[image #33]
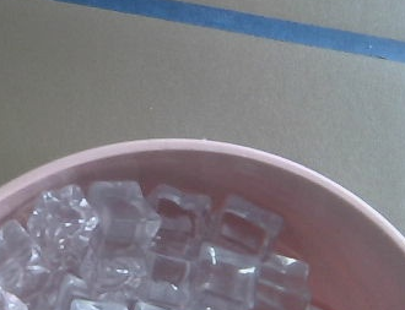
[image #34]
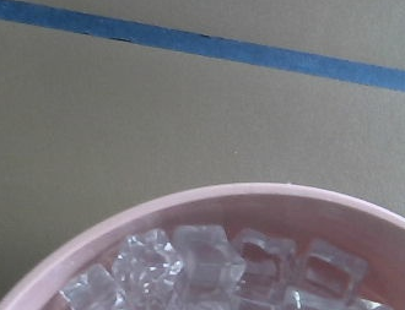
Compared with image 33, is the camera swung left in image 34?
yes
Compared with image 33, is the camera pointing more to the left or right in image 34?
left
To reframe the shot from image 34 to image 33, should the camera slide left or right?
right
